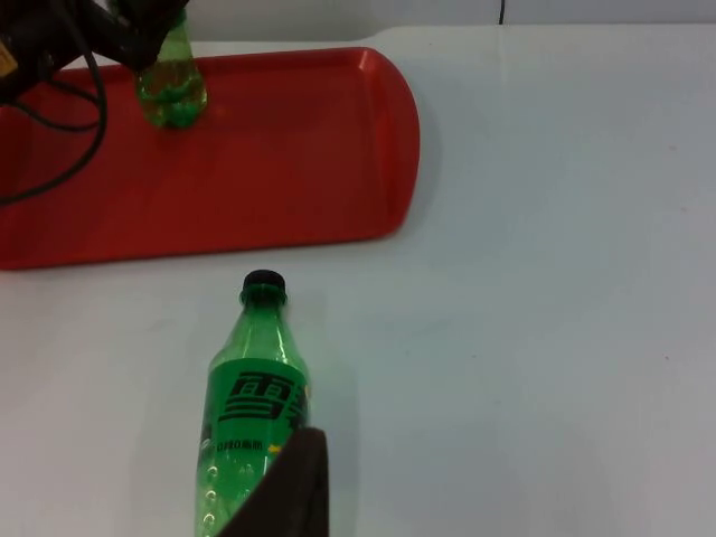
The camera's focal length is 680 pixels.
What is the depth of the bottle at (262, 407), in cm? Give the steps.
Physical span ≈ 5.7 cm
Edge pixels: (206, 400), (307, 413)
Span in the image = sqrt((307 - 206)^2 + (413 - 400)^2) = 102 px
Distance from the camera = focal length * physical span / span in the image = 680 * 5.7 / 102 = 38.0 cm
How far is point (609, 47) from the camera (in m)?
0.681
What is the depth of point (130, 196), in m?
0.570
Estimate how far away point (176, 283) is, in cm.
51.1
